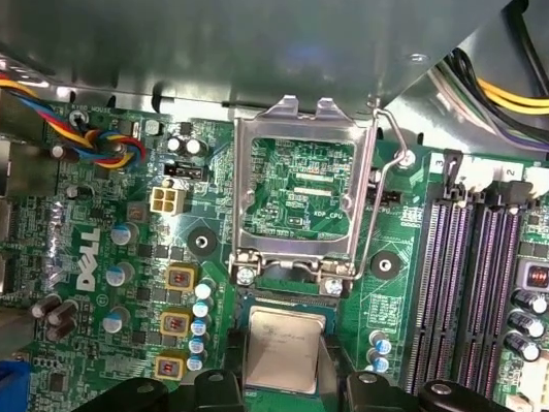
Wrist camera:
Of the flipped-up metal load plate @ (295, 187) and the surface at (10, 150), the one in front from the camera's view is the surface at (10, 150).
In the real scene, the flipped-up metal load plate @ (295, 187) and the surface at (10, 150) are separated by 4 inches, point to point.
The motherboard socket @ (281, 300) appears at a camera distance of 6 inches.
The estimated depth of the cpu @ (285, 348) from the camera is 6 inches.
The 3D distance between the surface at (84, 235) and the motherboard socket @ (281, 300) comes to 3 inches.
Depth-wise, of the surface at (362, 405) and the surface at (107, 225), the nearer is the surface at (362, 405).
Looking through the camera, the surface at (201, 263) is about 7 inches away.
